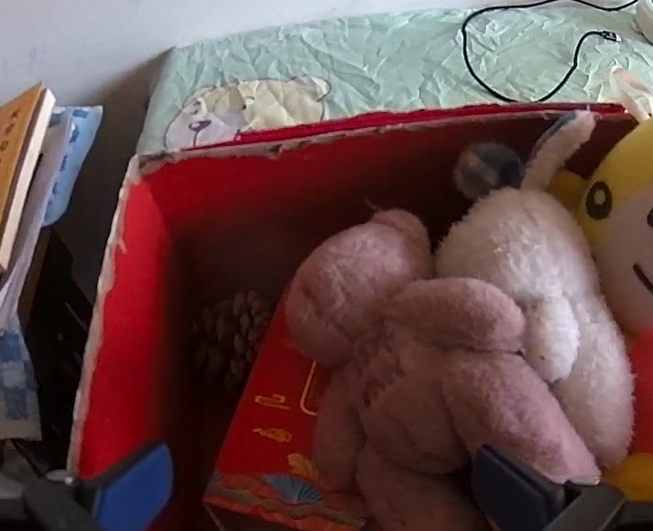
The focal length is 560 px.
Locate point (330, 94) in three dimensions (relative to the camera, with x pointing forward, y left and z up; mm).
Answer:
(491, -3, 157)

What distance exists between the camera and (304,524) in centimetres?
20.5

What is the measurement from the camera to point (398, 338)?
7.62 inches

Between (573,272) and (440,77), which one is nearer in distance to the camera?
(573,272)

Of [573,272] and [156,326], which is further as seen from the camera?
[156,326]

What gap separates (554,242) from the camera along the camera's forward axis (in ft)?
0.643

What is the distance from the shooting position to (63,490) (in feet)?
0.293

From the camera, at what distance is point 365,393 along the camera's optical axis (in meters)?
0.198

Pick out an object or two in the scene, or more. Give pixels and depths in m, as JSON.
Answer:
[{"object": "pine cone", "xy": [235, 327], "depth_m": 0.273}, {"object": "red cardboard box", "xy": [117, 297], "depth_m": 0.197}, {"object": "small red carton", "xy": [280, 439], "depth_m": 0.233}, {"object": "white plush", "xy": [540, 268], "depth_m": 0.192}, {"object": "mauve plush", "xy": [421, 357], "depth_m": 0.184}]

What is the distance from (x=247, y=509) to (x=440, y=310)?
115 mm

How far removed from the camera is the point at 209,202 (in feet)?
0.854

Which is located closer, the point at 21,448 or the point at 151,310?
the point at 151,310

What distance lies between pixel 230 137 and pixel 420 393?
34.3cm

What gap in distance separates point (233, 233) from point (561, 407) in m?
0.176

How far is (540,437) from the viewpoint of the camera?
15.5cm

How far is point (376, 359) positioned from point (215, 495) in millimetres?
94

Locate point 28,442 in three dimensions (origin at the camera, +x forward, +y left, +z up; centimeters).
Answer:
(32.5, 20.5, -11.7)

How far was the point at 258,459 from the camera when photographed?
8.97 inches
